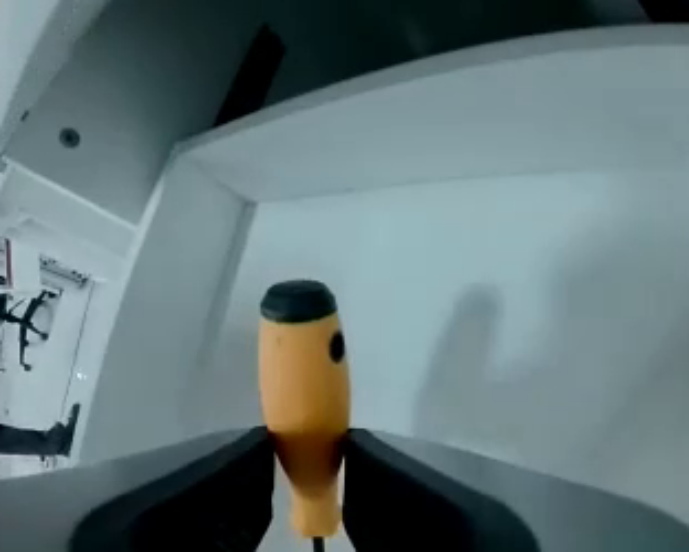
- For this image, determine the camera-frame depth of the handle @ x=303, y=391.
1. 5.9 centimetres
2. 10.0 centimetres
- 2.
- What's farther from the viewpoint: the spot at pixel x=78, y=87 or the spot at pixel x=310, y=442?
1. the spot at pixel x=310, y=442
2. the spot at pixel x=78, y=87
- 2.
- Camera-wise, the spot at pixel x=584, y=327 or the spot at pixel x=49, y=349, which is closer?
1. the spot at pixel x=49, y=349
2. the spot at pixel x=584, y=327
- 2.
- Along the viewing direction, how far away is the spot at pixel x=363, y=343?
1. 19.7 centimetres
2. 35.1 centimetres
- 1.
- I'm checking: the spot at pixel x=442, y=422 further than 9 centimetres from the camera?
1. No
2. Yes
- 2.
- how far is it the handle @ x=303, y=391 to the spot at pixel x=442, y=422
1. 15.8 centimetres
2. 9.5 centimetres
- 2.
